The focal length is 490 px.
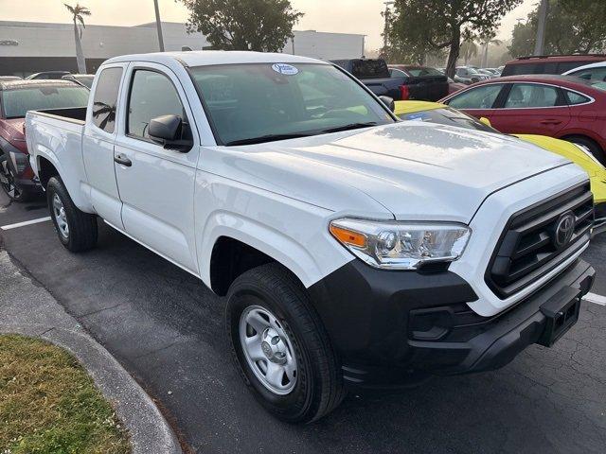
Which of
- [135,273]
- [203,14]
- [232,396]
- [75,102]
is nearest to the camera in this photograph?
[232,396]

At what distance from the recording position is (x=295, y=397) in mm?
2527

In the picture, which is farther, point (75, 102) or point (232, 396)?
point (75, 102)

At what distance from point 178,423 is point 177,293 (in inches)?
67.3

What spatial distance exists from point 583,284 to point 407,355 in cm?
124

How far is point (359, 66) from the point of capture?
1574 cm

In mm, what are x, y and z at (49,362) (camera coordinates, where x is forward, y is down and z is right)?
(3092, 851, -1586)

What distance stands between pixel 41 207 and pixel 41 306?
12.4ft

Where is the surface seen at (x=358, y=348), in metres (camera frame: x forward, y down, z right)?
(2.15, 0.53, 0.24)

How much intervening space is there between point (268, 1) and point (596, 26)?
1803 cm

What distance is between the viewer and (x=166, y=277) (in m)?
4.70

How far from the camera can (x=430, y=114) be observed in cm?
629

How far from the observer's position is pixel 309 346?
230 centimetres

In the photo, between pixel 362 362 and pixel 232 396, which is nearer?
pixel 362 362

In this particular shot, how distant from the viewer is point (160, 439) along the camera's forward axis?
8.32ft

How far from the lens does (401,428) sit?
271 centimetres

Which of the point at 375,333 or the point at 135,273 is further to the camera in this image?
the point at 135,273

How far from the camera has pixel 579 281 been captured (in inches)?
104

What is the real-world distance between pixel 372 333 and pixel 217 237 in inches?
44.4

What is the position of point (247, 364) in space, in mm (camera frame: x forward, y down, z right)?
(2873, 801, -322)

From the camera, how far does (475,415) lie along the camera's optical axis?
9.14ft

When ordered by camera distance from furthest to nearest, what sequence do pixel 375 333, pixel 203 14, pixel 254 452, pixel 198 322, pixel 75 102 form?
pixel 203 14
pixel 75 102
pixel 198 322
pixel 254 452
pixel 375 333

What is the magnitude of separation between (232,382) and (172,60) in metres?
2.20
